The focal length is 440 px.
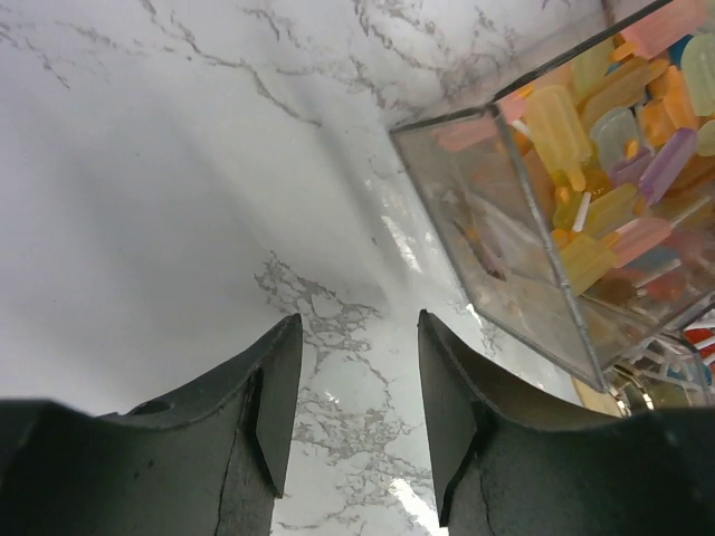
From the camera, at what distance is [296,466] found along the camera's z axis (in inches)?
6.82

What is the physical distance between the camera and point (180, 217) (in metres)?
0.139

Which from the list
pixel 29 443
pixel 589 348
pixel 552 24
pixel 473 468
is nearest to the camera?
pixel 29 443

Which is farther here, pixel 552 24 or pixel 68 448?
pixel 552 24

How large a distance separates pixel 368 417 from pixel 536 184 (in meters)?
0.108

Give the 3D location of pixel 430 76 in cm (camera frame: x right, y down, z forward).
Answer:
(2.3, -6.6, 15.0)

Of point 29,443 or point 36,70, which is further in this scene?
point 36,70

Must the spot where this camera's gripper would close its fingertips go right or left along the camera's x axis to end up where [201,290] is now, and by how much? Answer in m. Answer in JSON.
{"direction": "left", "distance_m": 0.053}

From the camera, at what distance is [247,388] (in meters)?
0.085

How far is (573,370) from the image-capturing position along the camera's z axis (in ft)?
0.402

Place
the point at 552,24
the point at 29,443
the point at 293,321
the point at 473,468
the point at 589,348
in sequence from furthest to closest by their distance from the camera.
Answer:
the point at 552,24 → the point at 293,321 → the point at 589,348 → the point at 473,468 → the point at 29,443

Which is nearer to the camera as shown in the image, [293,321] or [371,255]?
[293,321]

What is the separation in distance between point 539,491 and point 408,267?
0.373 feet

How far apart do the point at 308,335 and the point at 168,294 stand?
0.165ft

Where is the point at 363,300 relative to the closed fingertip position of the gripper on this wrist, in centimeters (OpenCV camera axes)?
(0.2, -0.7, 1.4)

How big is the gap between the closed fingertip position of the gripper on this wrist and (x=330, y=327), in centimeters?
1.7

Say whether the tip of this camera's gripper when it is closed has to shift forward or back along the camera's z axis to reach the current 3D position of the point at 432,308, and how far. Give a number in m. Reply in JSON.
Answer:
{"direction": "forward", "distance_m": 0.023}

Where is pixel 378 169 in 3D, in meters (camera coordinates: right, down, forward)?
(0.005, -0.035, 0.153)

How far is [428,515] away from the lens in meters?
0.198

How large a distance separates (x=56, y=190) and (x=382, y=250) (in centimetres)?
10.4

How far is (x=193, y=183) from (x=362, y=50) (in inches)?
2.73

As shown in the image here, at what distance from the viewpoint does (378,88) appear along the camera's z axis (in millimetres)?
146

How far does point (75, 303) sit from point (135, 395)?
3.7 centimetres

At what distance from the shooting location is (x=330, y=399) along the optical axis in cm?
17.0

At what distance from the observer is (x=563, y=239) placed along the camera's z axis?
15.1 centimetres

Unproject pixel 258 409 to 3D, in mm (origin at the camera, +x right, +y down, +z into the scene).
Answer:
(-21, 28, 87)

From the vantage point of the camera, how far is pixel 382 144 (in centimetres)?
15.1
